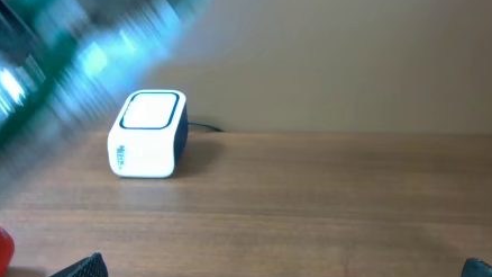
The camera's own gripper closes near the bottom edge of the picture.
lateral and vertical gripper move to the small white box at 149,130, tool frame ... 18.1 centimetres left, 11.7 centimetres down
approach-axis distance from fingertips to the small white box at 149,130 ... 37.7 centimetres
